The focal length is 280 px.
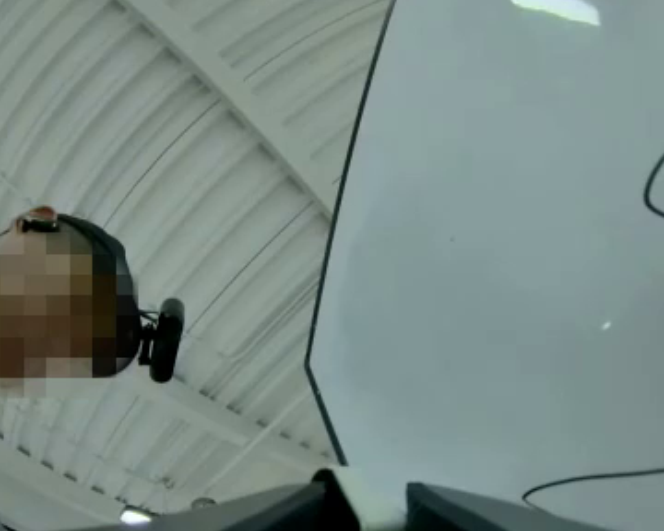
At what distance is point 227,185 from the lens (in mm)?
1534

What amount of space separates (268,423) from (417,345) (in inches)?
84.92

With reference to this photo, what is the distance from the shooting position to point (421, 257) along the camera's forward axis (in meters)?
0.220

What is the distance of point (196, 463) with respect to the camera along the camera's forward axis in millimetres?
1821

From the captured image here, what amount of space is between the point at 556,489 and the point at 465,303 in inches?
4.60

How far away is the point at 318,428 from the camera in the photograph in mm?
2076

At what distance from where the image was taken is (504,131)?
0.514 feet

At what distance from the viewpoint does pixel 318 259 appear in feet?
5.743

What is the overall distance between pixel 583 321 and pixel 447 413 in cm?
10.4

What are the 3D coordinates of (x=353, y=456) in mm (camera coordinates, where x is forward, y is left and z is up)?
(262, -20, -212)

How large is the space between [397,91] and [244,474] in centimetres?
275.7

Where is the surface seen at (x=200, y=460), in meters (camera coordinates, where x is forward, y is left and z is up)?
(1.822, 1.143, -1.502)

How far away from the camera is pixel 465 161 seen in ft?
0.619

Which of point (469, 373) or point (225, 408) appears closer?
point (469, 373)

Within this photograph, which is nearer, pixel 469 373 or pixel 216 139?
pixel 469 373

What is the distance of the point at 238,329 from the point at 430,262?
1691 mm

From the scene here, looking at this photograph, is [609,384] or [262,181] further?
[262,181]

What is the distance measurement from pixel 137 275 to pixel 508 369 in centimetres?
182.6

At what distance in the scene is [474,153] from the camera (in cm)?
18.0

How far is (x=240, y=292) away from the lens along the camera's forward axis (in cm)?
166.7

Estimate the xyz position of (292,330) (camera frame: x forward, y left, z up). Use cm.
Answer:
(180.8, 26.9, -42.3)

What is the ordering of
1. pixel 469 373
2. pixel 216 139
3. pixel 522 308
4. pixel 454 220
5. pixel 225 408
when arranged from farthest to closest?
pixel 225 408 → pixel 216 139 → pixel 454 220 → pixel 469 373 → pixel 522 308

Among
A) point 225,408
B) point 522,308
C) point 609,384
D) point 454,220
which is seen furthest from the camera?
point 225,408
